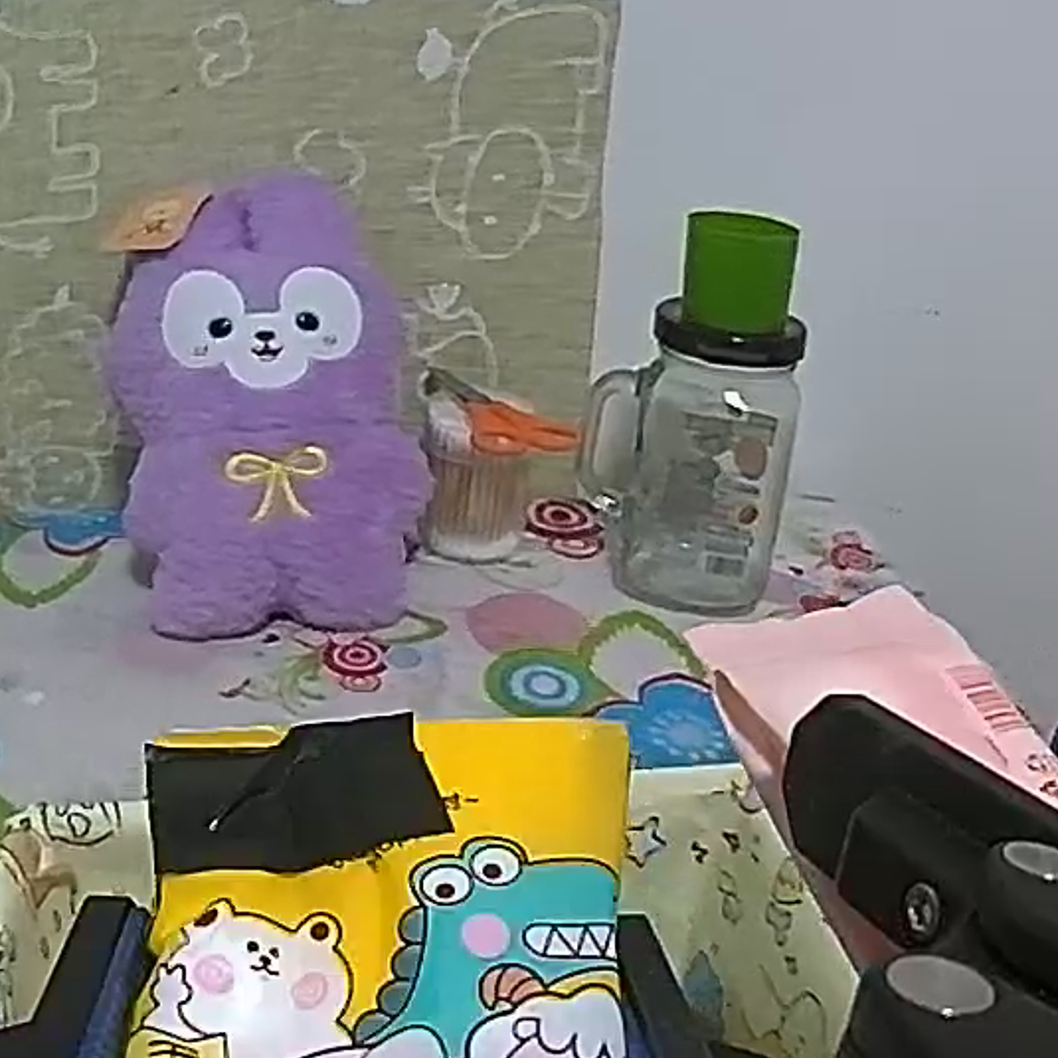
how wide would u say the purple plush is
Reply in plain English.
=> Around 12.3 centimetres across.
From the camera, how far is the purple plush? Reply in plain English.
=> Roughly 52.6 centimetres.
